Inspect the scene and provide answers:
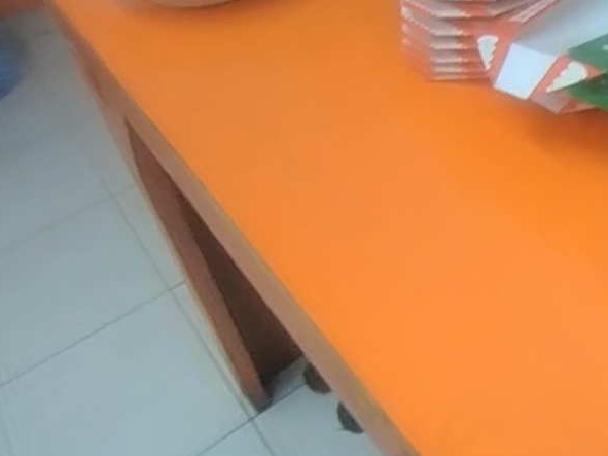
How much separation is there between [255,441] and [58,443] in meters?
0.38

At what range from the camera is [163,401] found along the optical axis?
137.7cm

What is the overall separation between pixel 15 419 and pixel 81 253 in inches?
15.80

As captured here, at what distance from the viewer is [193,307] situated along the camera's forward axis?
1.49 meters

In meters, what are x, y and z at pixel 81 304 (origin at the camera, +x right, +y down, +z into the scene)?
(-0.468, 0.159, 1.608)

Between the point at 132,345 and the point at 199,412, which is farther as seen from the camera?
the point at 132,345

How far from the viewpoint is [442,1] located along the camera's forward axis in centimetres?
47.2

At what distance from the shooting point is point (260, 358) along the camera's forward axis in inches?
53.41

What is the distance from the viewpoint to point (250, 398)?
4.376ft

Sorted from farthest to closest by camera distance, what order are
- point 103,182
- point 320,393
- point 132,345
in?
point 103,182
point 132,345
point 320,393

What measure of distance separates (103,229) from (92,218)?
4.7cm

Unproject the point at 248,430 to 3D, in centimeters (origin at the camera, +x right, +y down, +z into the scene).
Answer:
(-9.0, 35.5, 127.8)

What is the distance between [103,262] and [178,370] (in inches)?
14.93

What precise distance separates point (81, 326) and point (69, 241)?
0.26m

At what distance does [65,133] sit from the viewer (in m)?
1.92

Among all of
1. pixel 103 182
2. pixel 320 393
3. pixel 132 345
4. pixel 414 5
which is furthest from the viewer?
pixel 103 182

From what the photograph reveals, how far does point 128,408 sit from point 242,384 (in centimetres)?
21.6

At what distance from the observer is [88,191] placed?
1.78 m

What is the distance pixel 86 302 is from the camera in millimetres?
1610

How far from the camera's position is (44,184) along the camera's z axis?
6.000ft

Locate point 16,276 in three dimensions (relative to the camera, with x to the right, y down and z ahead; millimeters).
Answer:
(-626, 101, 1678)

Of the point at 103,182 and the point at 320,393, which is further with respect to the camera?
the point at 103,182
